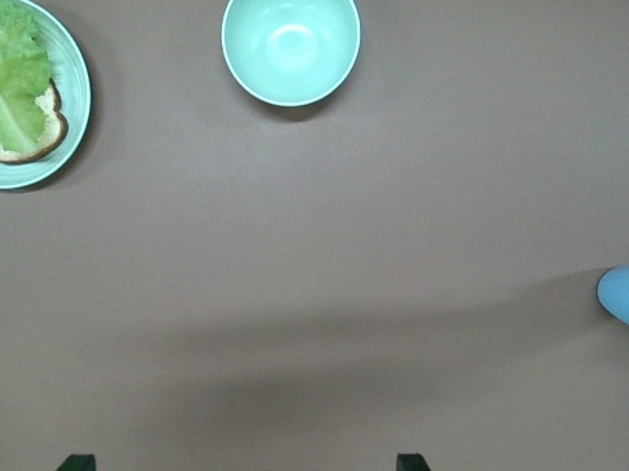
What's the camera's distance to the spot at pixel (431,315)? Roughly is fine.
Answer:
59 cm
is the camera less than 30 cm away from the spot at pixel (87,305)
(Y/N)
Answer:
N
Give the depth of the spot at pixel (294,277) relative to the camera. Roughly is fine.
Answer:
58 cm
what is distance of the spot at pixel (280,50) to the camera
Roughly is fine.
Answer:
56 cm
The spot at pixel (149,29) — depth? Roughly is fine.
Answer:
56 cm
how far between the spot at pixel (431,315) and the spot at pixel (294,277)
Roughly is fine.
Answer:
16 cm
